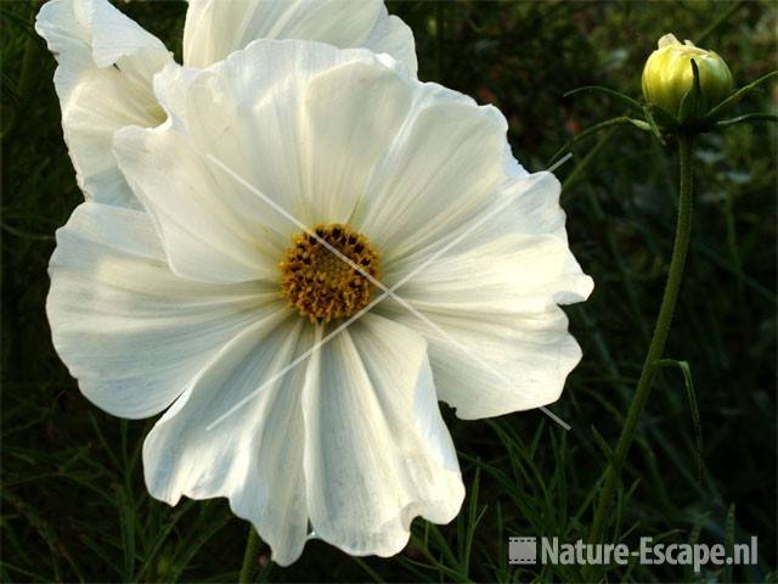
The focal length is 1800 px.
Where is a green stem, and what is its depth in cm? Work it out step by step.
Pixel: (654, 343)
Edge pixels: (588, 577), (691, 139)
Span in pixels = sqrt((691 - 588)^2 + (577 - 139)^2) = 450 px
True span: about 6.6 cm
Distance = focal length * true span / span in pixels = 1800 * 6.6 / 450 = 26.4 cm
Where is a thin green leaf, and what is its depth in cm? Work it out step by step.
Pixel: (692, 406)
Edge pixels: (676, 360), (702, 479)
Span in pixels = sqrt((702 - 676)^2 + (479 - 360)^2) = 122 px
True span: about 1.7 cm
Distance = focal length * true span / span in pixels = 1800 * 1.7 / 122 = 25.1 cm
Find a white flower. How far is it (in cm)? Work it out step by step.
Pixel: (274, 307)
Edge pixels: (51, 318), (576, 263)
Span in pixels = sqrt((576 - 51)^2 + (318 - 263)^2) = 528 px
True span: about 7.6 cm
Distance = focal length * true span / span in pixels = 1800 * 7.6 / 528 = 25.9 cm
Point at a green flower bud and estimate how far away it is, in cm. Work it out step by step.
Pixel: (681, 76)
Edge pixels: (643, 71), (732, 82)
Span in pixels = sqrt((732 - 643)^2 + (82 - 71)^2) = 90 px
True span: about 1.3 cm
Distance = focal length * true span / span in pixels = 1800 * 1.3 / 90 = 26.0 cm
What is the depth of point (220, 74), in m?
0.249
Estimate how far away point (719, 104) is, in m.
0.265
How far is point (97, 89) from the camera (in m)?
0.267
